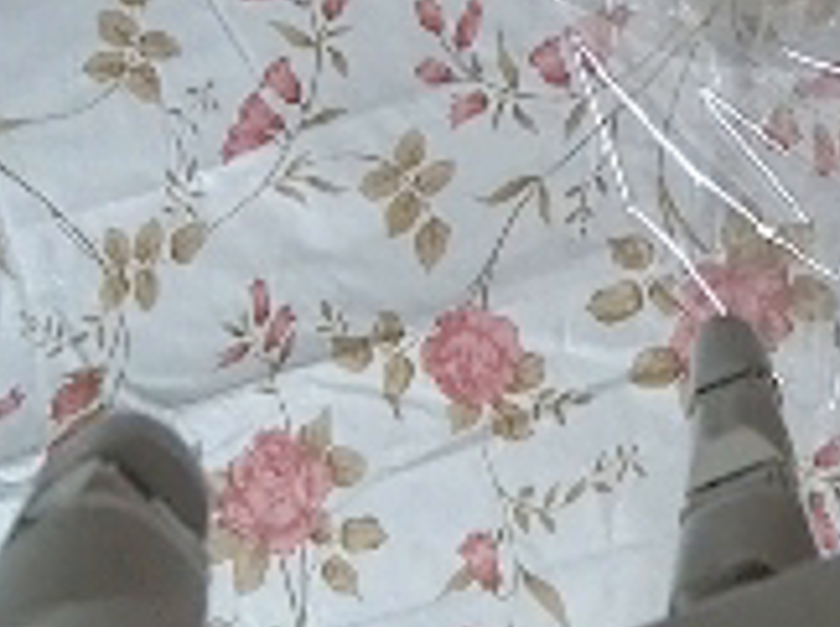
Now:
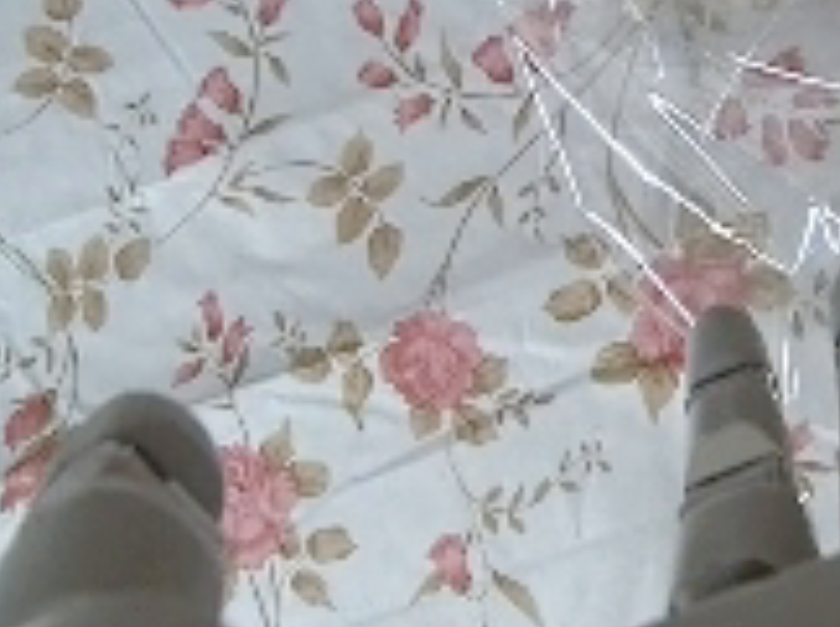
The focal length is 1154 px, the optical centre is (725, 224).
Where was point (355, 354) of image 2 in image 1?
[397, 345]
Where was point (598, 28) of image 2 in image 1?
[655, 33]
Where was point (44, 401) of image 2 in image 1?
[92, 377]
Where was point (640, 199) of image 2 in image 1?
[688, 202]
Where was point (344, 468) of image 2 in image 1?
[380, 459]
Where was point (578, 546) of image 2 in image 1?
[607, 547]
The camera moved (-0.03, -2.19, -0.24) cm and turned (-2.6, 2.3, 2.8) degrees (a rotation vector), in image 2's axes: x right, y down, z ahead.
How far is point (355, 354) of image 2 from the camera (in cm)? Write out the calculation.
In image 1: (397, 345)
Lens distortion: small, but non-square pixels can throw off triangulation
Depth ≈ 56.4 cm
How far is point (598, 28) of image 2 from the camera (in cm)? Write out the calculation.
In image 1: (655, 33)
Lens distortion: small, but non-square pixels can throw off triangulation
Depth ≈ 57.1 cm
